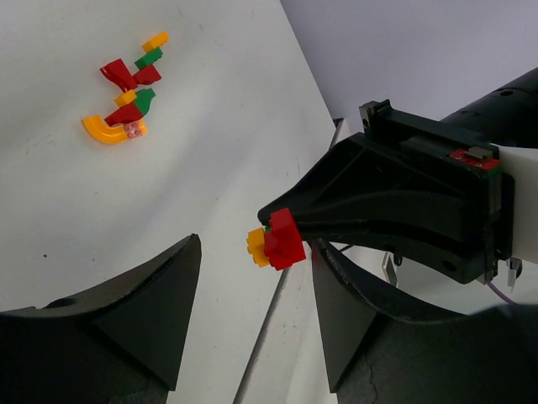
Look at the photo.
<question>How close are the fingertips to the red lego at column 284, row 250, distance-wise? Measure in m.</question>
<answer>About 0.024 meters.</answer>
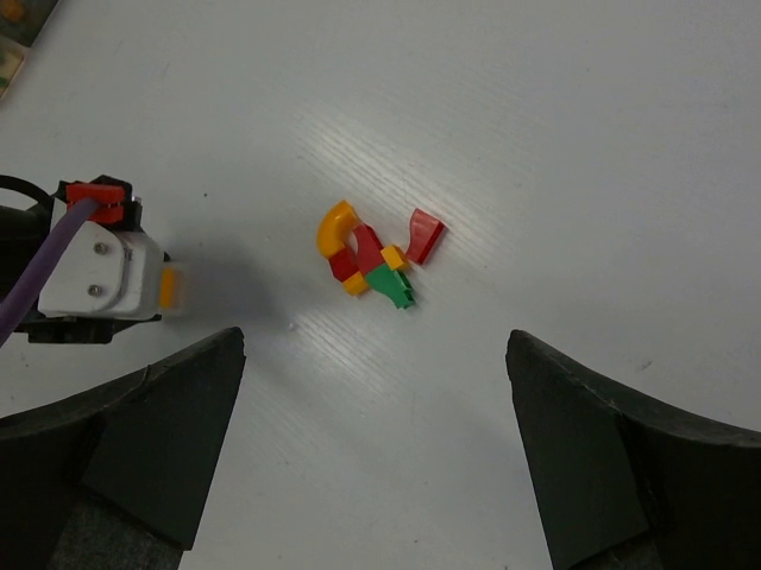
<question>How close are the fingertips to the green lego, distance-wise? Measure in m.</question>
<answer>About 0.161 meters.</answer>
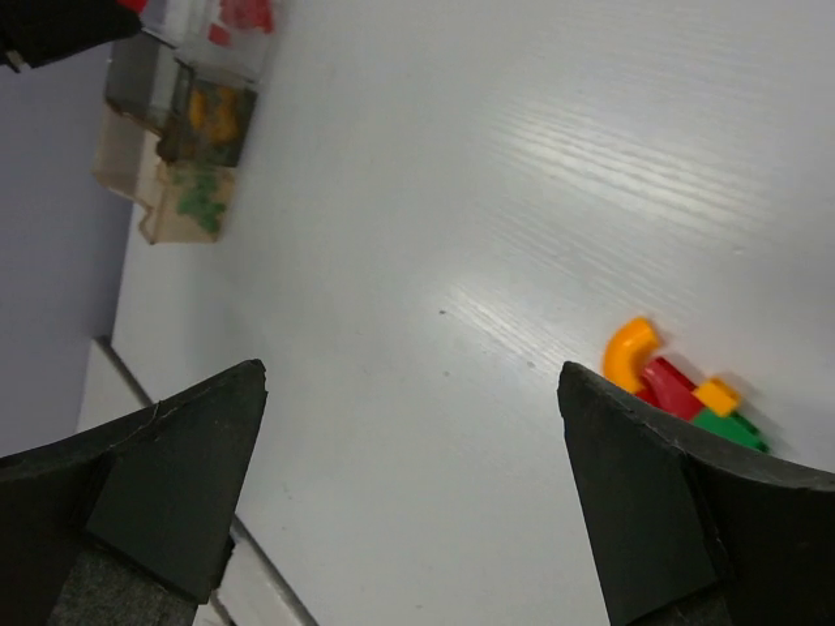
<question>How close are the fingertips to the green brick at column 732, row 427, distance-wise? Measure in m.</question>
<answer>About 0.167 meters.</answer>
